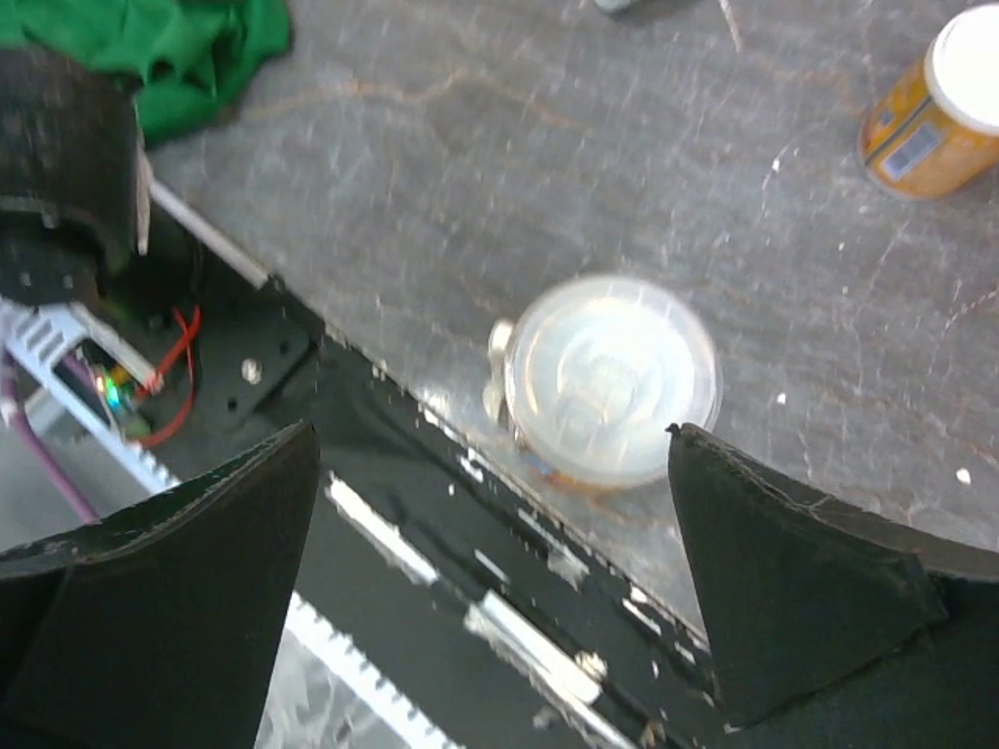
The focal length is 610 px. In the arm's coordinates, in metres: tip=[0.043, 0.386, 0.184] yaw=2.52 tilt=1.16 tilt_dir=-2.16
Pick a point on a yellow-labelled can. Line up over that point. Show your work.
Yellow-labelled can: pixel (931, 133)
Going straight down, the gripper lands at: (512, 497)
Offset right in the picture ≈ 0.211 m
Offset up in the picture ≈ 0.173 m
Picture right, in the arm's axes = (cos(yaw), sin(yaw)) = (cos(2.52), sin(2.52)) = (-0.813, 0.582)
Picture up, in the arm's axes = (-sin(yaw), cos(yaw)) = (-0.582, -0.813)
Move = offset right × picture right + offset up × picture up = 0.211 × (-0.813, 0.582) + 0.173 × (-0.582, -0.813) = (-0.272, -0.018) m
New position = tip + move = (0.043, 0.386) + (-0.272, -0.018) = (-0.229, 0.368) m
Length of the move = √((-0.272)² + (-0.018)²) = 0.273 m
Already lined up (within 0.02 m)? 0.273 ≥ 0.02, so no
